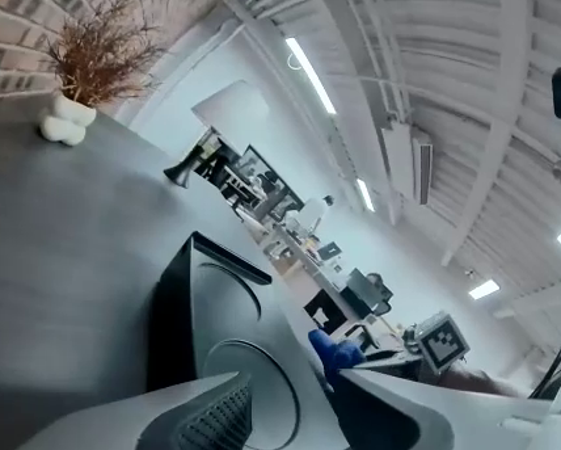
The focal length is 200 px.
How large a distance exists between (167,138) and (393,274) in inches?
197.94

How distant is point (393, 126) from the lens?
2.319 m

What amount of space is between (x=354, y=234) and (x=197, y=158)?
14.841 ft

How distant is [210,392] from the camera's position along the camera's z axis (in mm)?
66

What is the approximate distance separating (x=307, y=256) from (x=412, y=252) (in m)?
3.608

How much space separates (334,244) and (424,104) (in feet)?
6.578

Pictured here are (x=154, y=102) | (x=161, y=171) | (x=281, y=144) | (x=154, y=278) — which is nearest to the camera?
(x=154, y=278)

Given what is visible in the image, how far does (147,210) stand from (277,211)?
4091 mm

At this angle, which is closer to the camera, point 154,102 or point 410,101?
point 410,101

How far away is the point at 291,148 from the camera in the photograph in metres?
4.137

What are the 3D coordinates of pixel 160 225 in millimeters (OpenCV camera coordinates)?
(-223, -7, 346)

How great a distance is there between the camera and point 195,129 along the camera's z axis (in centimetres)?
310.2

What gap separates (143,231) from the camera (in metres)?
0.289

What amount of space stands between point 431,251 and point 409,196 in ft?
5.327

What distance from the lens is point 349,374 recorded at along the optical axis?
8.1 centimetres

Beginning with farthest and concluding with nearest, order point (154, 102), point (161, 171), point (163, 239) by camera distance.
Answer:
point (154, 102)
point (161, 171)
point (163, 239)

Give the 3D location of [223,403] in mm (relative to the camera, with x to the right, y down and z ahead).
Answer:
(-27, 76, 63)

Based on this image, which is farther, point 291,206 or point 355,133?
point 291,206

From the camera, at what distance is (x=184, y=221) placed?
0.437 m

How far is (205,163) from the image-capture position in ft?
6.259

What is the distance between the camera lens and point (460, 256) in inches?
125.09

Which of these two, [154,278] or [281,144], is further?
[281,144]

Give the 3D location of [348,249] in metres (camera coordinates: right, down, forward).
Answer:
(1.615, 0.565, 4.557)
